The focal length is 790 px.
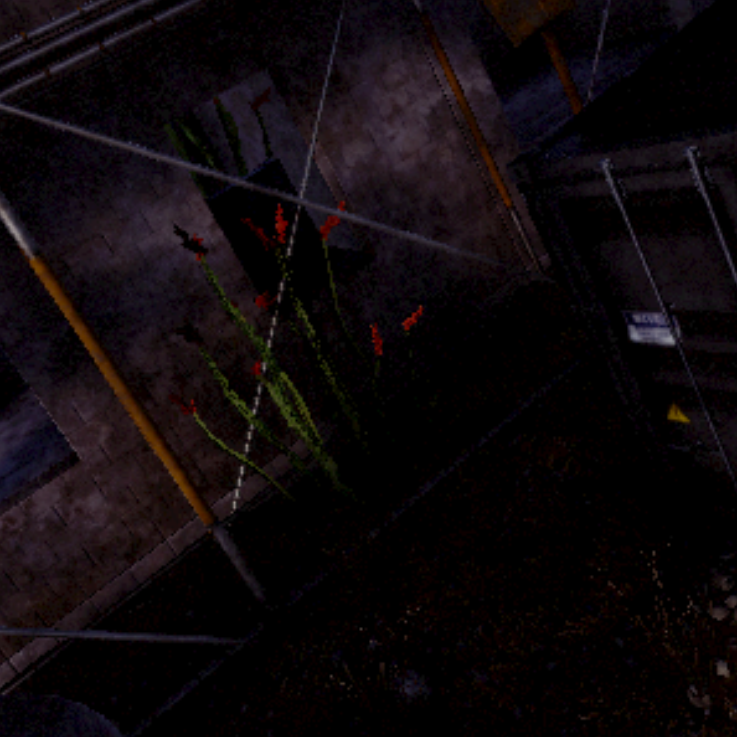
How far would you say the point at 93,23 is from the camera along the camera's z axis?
4363 mm

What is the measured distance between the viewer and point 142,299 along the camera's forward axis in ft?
21.6

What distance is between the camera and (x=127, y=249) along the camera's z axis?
21.1 ft

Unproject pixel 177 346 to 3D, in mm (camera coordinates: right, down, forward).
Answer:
(-1628, -238, 6793)

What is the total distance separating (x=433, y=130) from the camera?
7.45 meters

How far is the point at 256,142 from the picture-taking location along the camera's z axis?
1226 cm

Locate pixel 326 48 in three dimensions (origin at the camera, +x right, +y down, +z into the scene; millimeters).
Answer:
(-383, -2910, 6793)

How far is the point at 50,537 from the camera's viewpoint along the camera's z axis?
6.68m

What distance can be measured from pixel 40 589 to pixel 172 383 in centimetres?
190

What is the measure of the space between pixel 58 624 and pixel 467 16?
46.6 ft

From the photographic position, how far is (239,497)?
7146 mm

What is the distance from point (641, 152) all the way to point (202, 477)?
192 inches

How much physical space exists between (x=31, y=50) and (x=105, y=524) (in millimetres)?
4009

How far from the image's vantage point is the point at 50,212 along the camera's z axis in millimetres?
6102

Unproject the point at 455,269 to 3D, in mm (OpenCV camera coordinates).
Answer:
(865, -1040, 7881)

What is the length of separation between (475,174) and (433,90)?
0.95 m

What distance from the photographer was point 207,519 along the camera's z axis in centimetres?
535

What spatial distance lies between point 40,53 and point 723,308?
392cm
